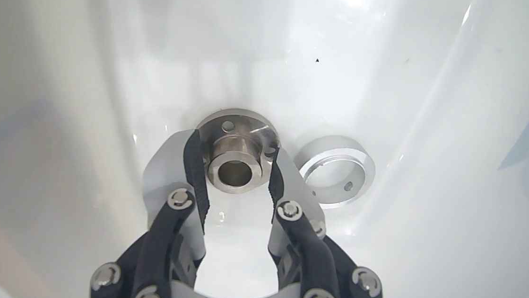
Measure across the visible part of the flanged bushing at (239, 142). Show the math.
Actual size ≈ 4.6 cm
Endpoints: (233, 109), (249, 190)
Apparent size = √((249 - 233)² + (190 - 109)²) = 83 px
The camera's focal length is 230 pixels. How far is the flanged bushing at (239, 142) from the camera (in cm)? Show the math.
Depth = focal length · actual size / apparent size = 230 · 4.6 / 83 = 12.7 cm
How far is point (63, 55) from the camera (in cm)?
10.9
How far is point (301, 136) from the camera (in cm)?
13.6
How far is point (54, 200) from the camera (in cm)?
12.1
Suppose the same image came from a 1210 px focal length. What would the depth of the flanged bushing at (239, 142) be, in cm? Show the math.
Depth = focal length · actual size / apparent size = 1210 · 4.6 / 83 = 67.1 cm
